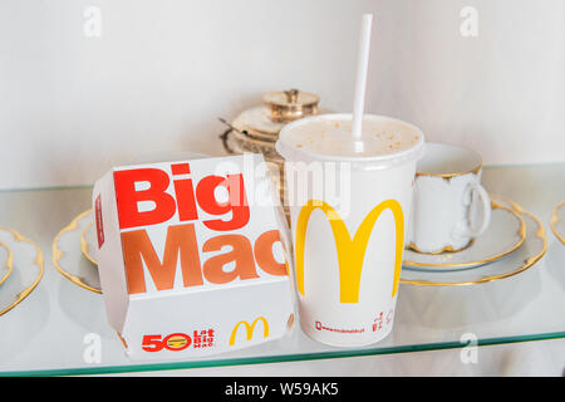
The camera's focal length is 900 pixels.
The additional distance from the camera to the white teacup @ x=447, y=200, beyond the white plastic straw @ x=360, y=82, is 106 millimeters.
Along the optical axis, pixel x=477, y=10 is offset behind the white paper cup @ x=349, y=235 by 223 millimeters.
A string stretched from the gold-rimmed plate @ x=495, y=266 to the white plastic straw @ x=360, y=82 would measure 196 millimeters.
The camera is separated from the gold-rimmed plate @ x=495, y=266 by 666 millimeters.
